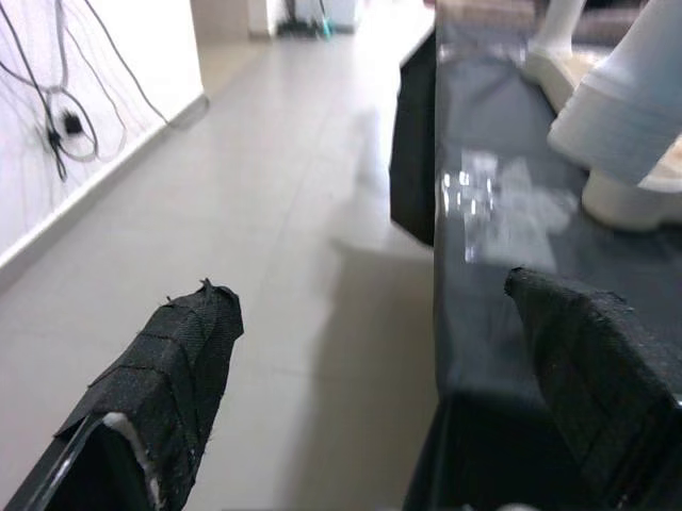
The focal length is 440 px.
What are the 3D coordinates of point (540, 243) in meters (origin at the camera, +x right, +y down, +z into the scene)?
(0.137, -0.009, 0.304)

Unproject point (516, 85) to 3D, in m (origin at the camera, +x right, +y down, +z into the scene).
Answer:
(0.212, -0.211, 0.535)

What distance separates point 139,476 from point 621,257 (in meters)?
0.321

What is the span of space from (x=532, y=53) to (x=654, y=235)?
14.15 inches

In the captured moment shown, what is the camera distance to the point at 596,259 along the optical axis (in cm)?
29.2

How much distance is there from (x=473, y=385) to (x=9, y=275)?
1356 mm

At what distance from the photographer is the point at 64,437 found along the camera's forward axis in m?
0.058

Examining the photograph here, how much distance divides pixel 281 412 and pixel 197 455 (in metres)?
0.900

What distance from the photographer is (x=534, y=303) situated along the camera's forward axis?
3.68 inches

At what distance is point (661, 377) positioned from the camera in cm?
6.2

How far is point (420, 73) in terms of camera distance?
34.51 inches

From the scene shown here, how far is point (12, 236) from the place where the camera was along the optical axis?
1162 millimetres

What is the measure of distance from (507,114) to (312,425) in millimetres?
709

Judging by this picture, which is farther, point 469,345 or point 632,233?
point 632,233

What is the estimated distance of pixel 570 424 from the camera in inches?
3.11

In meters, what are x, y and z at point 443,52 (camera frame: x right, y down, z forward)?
(0.146, -0.300, 0.638)

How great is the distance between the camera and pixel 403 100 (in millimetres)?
891

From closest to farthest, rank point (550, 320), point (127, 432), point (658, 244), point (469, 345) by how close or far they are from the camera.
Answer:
point (127, 432)
point (550, 320)
point (469, 345)
point (658, 244)

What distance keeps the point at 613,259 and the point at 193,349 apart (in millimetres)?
300

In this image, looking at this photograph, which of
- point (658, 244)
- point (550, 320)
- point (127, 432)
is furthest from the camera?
point (658, 244)

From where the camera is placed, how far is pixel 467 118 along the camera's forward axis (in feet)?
1.512

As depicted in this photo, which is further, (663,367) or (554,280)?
(554,280)
